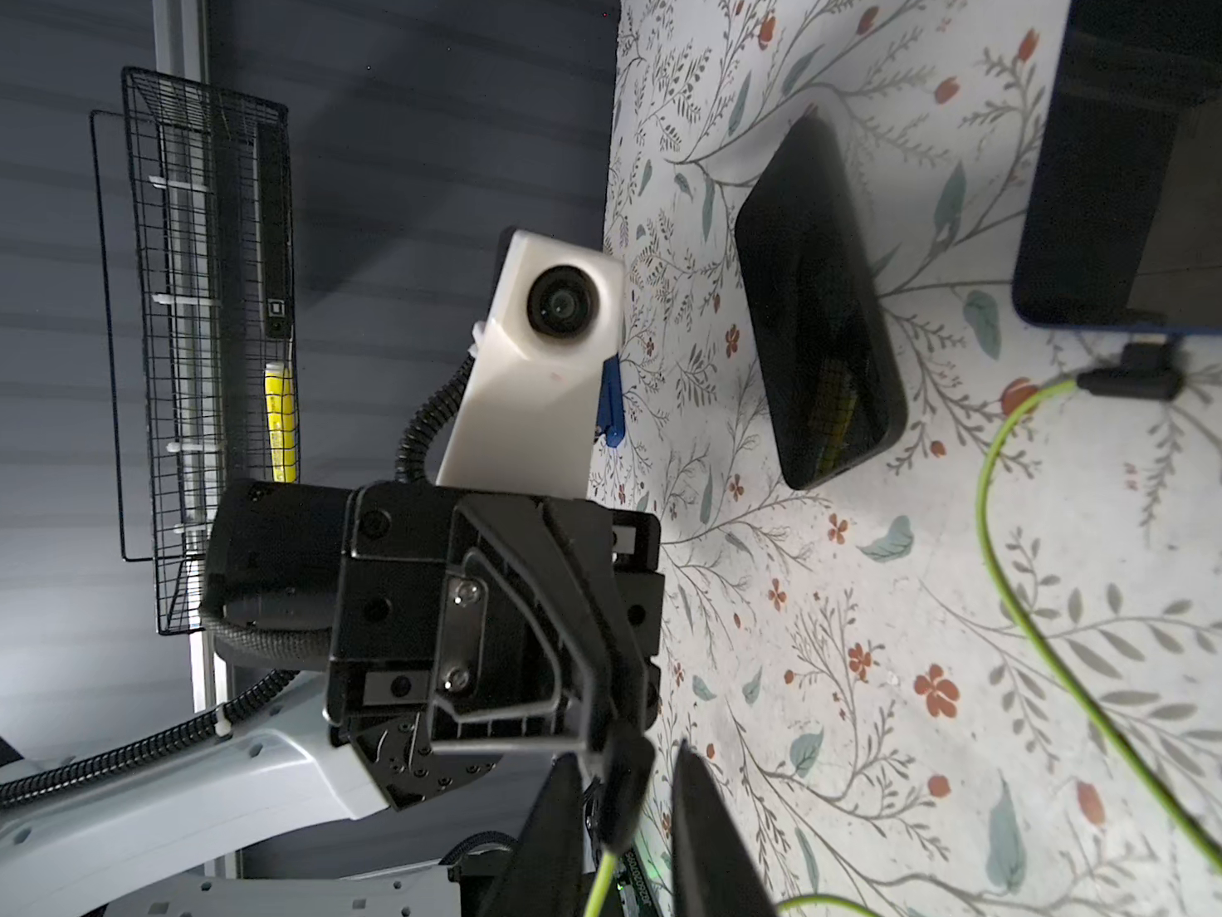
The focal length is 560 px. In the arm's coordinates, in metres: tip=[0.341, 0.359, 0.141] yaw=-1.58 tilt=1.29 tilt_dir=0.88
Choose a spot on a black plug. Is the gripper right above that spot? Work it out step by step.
Black plug: pixel (623, 795)
Going straight down, the gripper lands at: (636, 787)
Offset right in the image ≈ 0.000 m
Offset up in the image ≈ -0.001 m
Image right, in the arm's axes = (cos(yaw), sin(yaw)) = (cos(-1.58), sin(-1.58)) = (-0.009, -1.000)
Image up, in the arm's axes = (-sin(yaw), cos(yaw)) = (1.000, -0.009)
Move = offset right × image right + offset up × image up = 0.000 × (-0.009, -1.000) + (-0.001) × (1.000, -0.009) = (-0.001, 0.000) m
Goal = tip + move = (0.341, 0.359) + (-0.001, 0.000) = (0.340, 0.359) m
Distance to move = √((-0.001)² + 0.000²) = 0.001 m
Lined up (within 0.02 m)? 0.001 < 0.02, so yes
